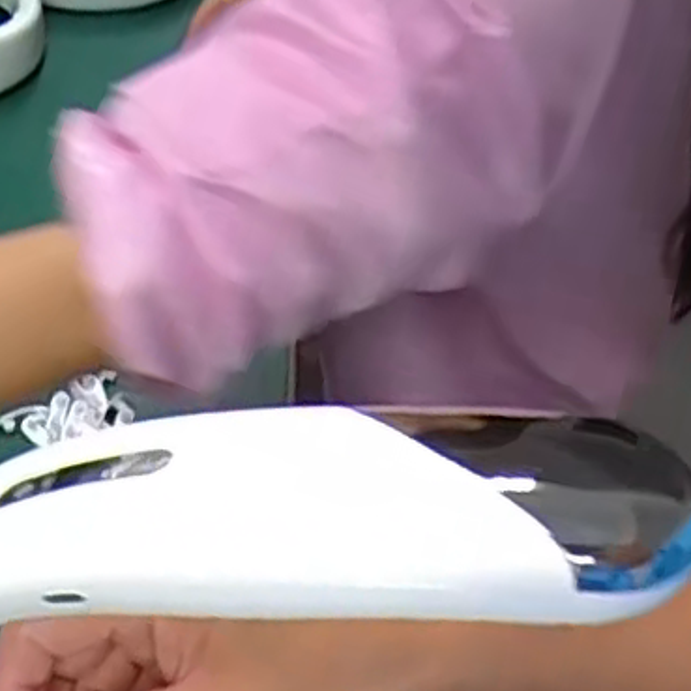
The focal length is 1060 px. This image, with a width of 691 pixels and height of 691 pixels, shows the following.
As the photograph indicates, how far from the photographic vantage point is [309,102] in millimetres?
437

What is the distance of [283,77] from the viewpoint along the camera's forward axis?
0.441 meters

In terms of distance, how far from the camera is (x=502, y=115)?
47.8 centimetres

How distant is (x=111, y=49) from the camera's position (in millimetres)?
879

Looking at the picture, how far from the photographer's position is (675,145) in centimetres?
66.5

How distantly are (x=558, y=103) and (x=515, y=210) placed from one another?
0.060m

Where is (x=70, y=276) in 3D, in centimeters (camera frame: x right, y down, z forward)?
(-10.4, -2.6, 41.0)

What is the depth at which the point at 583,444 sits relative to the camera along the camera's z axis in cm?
24.6

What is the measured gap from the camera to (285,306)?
17.71 inches

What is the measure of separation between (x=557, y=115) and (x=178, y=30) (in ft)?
1.550

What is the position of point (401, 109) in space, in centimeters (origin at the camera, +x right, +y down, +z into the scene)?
(2.4, -9.6, 44.4)

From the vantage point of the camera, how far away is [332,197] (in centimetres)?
43.9

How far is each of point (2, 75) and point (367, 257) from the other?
1.418 feet

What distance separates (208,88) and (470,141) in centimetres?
11.7

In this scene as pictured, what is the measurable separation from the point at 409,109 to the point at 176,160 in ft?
0.322

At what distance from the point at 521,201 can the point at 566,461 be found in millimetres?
290

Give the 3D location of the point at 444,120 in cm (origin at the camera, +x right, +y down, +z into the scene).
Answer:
(4.3, -9.5, 45.9)

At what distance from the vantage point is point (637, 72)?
568 mm
